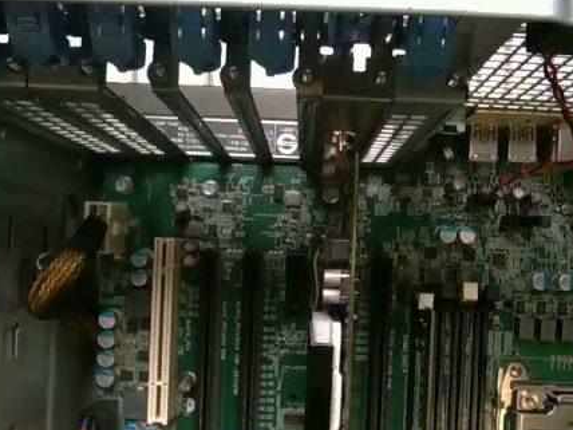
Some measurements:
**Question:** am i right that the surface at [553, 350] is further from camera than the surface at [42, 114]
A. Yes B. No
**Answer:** A

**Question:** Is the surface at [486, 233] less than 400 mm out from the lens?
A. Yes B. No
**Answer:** A

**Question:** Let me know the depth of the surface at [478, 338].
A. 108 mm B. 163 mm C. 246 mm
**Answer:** C

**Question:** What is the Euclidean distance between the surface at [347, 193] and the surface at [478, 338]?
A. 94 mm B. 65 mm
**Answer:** A

